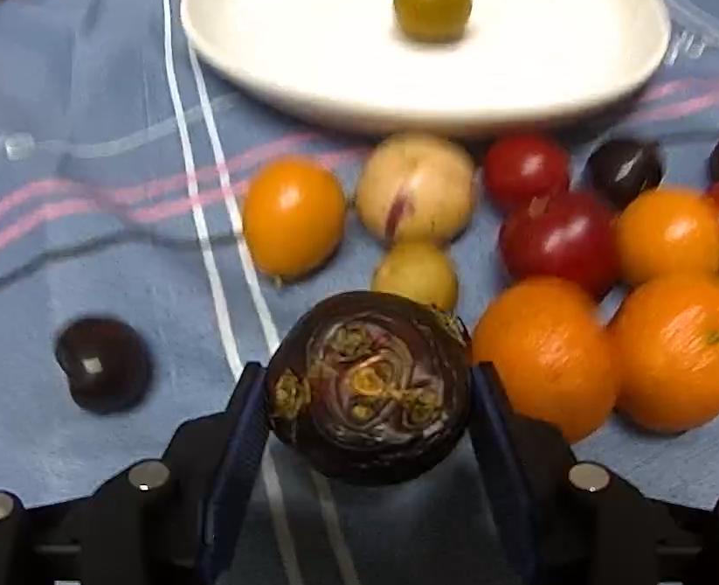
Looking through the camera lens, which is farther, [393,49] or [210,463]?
[393,49]

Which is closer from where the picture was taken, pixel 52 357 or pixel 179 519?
pixel 179 519

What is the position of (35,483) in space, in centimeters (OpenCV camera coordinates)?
(-10.0, 6.2, 13.8)

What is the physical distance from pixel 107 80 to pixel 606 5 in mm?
287

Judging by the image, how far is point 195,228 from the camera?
0.194m

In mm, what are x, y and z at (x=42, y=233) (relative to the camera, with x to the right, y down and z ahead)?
(-125, -21, 184)

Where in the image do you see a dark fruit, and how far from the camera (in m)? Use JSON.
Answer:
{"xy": [103, 365], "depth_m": 0.144}

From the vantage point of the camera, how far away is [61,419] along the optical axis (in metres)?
0.151

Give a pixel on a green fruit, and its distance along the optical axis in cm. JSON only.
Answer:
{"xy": [433, 6], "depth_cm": 22.3}

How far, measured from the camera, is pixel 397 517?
0.443ft

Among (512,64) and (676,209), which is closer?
(676,209)

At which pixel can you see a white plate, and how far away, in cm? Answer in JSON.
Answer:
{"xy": [280, 50], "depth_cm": 24.5}

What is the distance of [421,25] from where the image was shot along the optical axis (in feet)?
0.757

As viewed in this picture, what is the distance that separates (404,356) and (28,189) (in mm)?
182

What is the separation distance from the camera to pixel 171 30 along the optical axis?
10.69 inches

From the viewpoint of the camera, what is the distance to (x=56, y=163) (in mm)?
205

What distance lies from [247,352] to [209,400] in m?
0.019

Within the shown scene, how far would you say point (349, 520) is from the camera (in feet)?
0.442

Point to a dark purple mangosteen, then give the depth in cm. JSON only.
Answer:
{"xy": [368, 347], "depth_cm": 10.9}

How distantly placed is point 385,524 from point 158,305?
0.330 feet

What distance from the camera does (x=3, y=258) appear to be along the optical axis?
185 millimetres
